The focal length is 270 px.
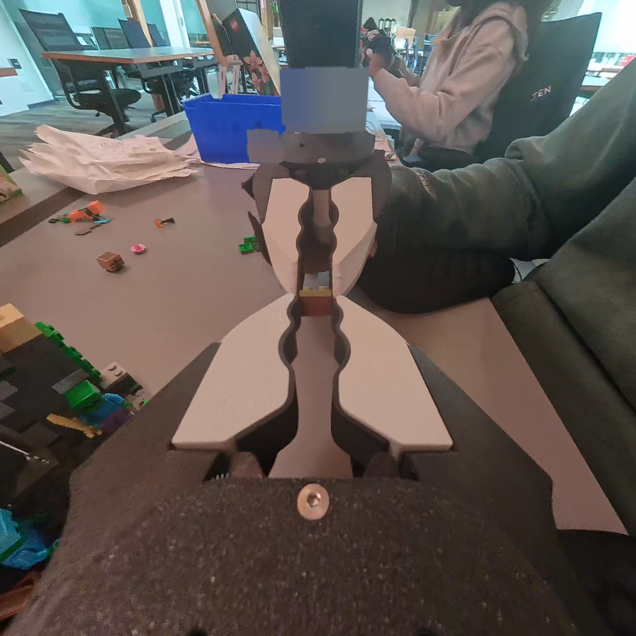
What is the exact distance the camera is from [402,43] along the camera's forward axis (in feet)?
13.611

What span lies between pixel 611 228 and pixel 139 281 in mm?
422

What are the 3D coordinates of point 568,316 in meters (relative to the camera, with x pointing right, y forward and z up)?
(0.193, 0.206, 0.001)

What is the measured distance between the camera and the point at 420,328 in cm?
25.1

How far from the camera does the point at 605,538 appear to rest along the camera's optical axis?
0.136 metres

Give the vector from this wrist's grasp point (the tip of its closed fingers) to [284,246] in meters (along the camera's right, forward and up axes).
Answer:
(-0.018, 0.009, 0.032)

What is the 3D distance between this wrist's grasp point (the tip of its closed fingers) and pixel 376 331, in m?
0.051

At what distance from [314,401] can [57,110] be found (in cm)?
616.9

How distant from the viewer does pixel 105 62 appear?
214.4cm

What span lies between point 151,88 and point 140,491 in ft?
15.413

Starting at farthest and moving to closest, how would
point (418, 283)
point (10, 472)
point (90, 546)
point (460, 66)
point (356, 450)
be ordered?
point (460, 66), point (418, 283), point (10, 472), point (356, 450), point (90, 546)

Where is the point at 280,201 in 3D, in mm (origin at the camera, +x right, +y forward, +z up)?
(-24, 170, 75)

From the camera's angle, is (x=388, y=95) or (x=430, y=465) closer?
(x=430, y=465)

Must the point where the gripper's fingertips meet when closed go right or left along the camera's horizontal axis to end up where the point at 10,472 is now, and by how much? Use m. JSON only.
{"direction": "left", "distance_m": 0.169}

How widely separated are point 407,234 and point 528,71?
0.942 metres

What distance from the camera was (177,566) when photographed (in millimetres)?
41

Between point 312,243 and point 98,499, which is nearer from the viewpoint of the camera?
point 98,499

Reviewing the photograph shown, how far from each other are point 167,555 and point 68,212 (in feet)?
1.713

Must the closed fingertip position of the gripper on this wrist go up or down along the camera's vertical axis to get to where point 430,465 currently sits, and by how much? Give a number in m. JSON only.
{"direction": "down", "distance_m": 0.042}

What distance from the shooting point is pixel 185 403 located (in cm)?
7.1

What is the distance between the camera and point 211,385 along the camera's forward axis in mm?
77

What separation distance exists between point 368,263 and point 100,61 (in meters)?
3.270

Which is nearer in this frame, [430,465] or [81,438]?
[430,465]

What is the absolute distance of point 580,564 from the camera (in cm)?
12.4

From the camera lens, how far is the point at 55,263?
301mm

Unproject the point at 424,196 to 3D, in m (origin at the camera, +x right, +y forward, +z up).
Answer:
(0.109, 0.273, 0.125)

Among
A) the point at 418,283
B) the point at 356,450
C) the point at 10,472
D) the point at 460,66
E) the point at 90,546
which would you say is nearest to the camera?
the point at 90,546
